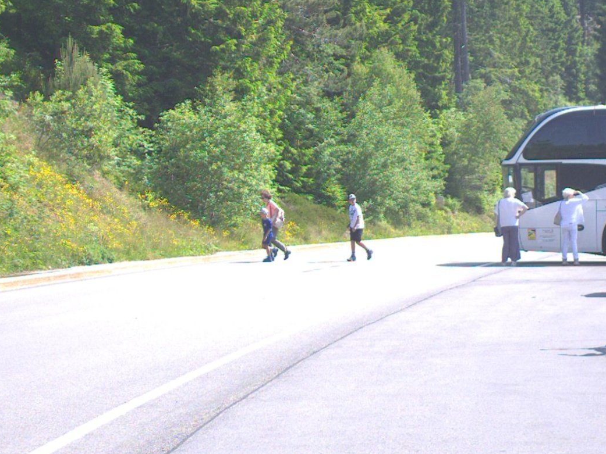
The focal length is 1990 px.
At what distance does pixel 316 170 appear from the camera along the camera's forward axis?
7899 centimetres

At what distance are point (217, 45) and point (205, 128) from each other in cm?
719

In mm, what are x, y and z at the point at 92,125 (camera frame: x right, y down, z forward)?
(-5821, -2804, 55287)

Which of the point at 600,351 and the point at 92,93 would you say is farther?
the point at 92,93

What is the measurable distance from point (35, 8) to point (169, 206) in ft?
57.0

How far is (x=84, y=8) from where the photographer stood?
223 ft

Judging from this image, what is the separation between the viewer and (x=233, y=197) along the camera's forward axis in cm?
6214

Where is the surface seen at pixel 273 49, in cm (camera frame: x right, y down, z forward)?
(-105, -621, 7001)

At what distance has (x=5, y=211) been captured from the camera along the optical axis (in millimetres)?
44487

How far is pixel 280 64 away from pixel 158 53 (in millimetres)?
4386

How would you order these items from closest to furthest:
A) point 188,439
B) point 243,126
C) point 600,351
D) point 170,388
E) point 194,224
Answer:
point 188,439 < point 170,388 < point 600,351 < point 194,224 < point 243,126

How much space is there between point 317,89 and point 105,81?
23.2m

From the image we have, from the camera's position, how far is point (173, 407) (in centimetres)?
1353

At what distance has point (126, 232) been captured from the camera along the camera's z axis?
164 feet

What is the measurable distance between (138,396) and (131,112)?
45922 millimetres

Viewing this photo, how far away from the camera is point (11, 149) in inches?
1980

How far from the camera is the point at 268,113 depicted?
64.6 metres

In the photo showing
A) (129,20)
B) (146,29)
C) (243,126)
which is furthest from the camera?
(146,29)

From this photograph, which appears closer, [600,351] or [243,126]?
[600,351]

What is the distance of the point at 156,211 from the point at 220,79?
15.1 meters

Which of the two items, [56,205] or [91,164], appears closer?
[56,205]

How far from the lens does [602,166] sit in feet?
140

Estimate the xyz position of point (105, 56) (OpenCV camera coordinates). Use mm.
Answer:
(-6626, -5673, 66736)
